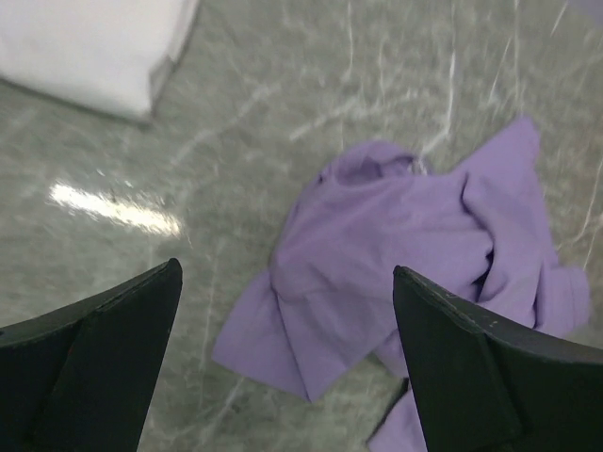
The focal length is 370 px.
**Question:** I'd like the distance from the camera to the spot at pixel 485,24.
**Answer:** The distance between the lens and the spot at pixel 485,24 is 0.426 metres.

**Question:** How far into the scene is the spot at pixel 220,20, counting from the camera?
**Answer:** Looking through the camera, the spot at pixel 220,20 is about 0.307 metres away.

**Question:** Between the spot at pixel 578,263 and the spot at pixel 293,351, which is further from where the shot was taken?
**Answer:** Of the spot at pixel 293,351 and the spot at pixel 578,263, the one farther from the camera is the spot at pixel 578,263.

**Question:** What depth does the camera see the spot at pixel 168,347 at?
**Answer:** The spot at pixel 168,347 sits 0.264 metres from the camera.

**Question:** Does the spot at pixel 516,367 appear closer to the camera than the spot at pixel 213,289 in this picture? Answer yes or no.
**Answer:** yes

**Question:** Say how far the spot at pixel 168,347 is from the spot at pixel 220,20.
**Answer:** Measured in 3D, the distance from the spot at pixel 168,347 to the spot at pixel 220,20 is 0.265 metres.

